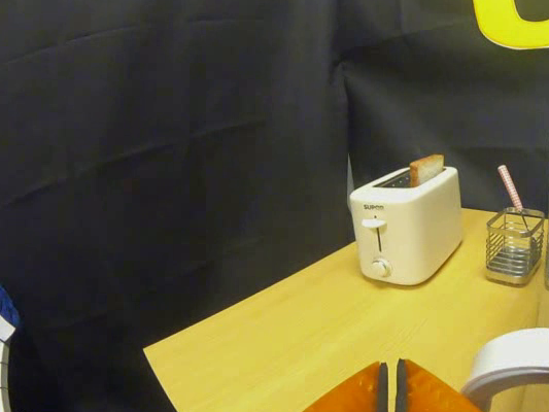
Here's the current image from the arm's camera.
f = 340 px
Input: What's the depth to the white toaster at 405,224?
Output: 430 mm
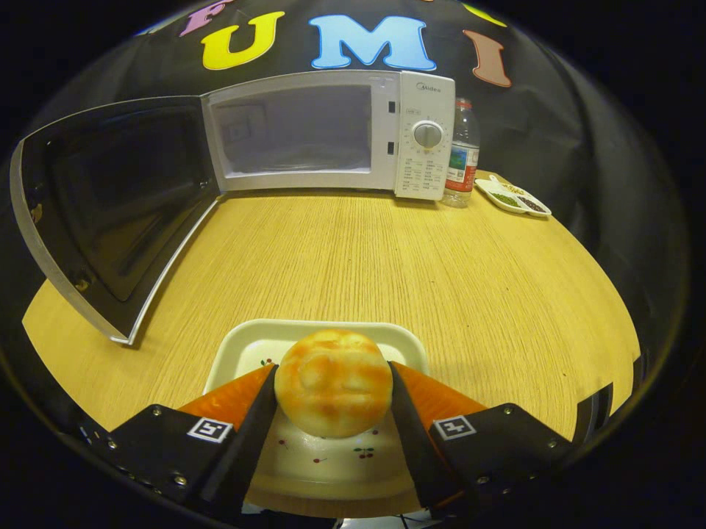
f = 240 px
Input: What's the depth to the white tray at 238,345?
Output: 164 mm
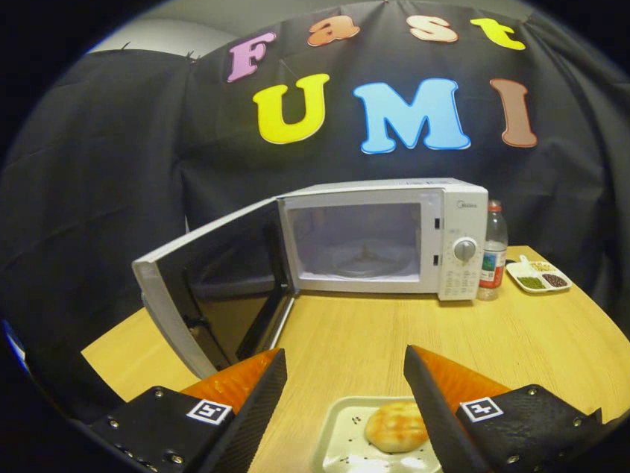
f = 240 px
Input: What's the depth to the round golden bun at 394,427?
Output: 159 mm
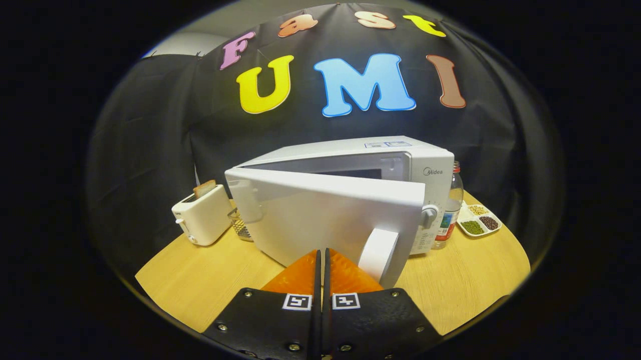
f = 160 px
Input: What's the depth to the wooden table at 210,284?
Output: 245 mm
